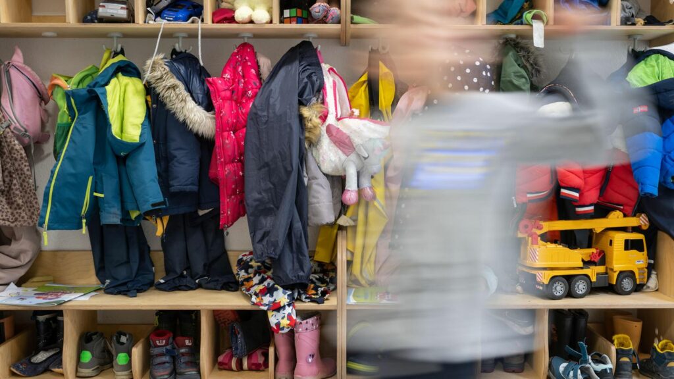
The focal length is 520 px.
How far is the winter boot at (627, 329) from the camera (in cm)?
223.2
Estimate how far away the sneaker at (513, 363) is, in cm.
210.9
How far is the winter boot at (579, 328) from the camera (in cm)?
216.6
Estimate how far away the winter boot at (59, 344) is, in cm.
222.5
